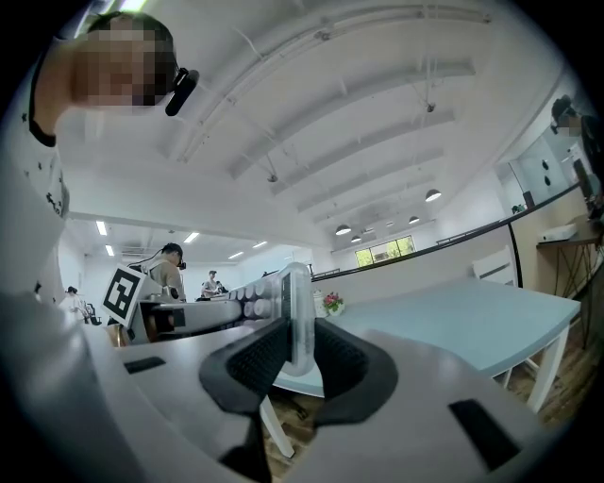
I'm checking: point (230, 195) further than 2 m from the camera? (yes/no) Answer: yes
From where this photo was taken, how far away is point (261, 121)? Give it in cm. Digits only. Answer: 190.7
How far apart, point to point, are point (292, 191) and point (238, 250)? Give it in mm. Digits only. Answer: 3562
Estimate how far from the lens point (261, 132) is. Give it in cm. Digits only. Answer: 202.3
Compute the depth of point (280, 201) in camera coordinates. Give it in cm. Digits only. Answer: 433.9
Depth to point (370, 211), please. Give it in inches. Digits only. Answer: 232.8
